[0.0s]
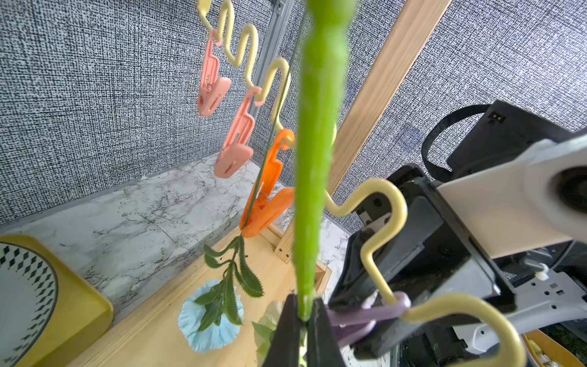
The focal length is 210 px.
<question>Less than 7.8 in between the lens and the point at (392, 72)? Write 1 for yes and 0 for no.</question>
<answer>0</answer>
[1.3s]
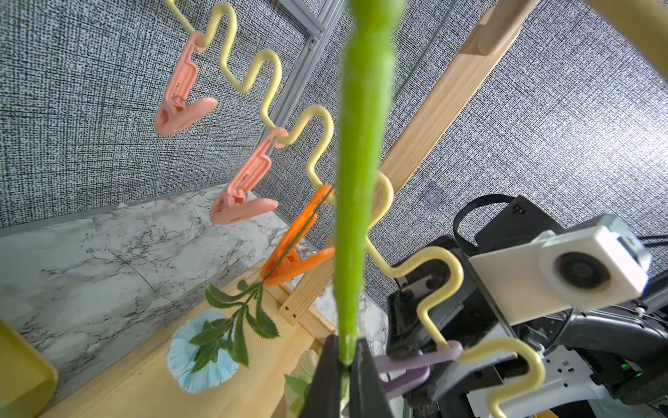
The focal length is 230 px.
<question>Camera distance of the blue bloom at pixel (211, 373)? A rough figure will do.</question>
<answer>8 in</answer>
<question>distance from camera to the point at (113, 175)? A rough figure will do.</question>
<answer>17 in</answer>
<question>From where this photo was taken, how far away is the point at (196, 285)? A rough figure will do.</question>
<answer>17 in</answer>
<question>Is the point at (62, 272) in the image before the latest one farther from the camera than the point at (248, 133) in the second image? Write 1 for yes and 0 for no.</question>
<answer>0</answer>
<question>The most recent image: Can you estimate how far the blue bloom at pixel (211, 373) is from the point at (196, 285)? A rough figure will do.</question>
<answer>11 in</answer>
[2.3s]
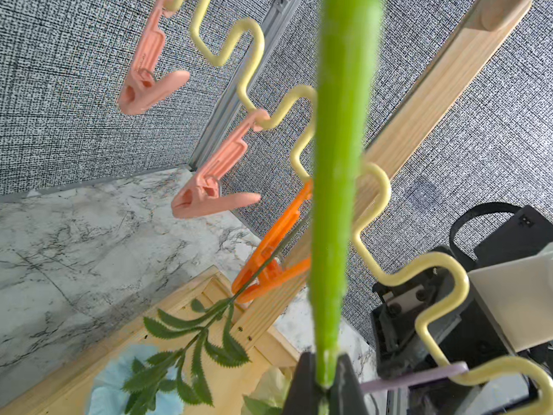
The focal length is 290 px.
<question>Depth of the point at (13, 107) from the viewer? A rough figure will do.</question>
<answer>17 in</answer>
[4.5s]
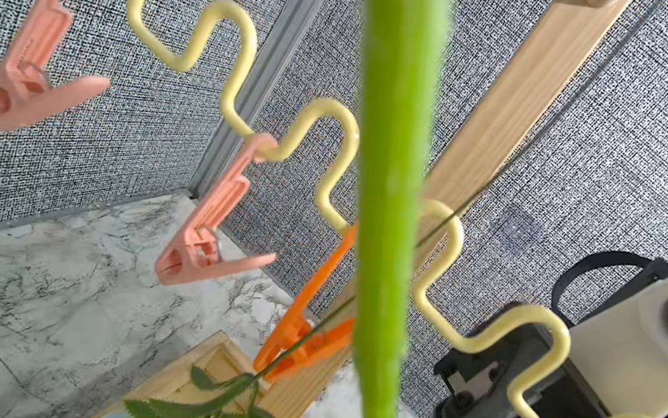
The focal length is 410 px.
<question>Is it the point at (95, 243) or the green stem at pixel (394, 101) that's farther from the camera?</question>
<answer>The point at (95, 243)</answer>
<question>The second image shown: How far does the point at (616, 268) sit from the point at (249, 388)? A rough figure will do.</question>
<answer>17 in</answer>
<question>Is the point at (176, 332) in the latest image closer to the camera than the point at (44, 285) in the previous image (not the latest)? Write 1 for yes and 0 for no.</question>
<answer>0</answer>
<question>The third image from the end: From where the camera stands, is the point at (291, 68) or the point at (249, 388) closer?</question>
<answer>The point at (249, 388)</answer>
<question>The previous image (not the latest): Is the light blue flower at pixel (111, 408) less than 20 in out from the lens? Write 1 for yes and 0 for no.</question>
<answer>1</answer>
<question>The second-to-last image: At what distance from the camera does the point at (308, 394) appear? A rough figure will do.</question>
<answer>3 in</answer>
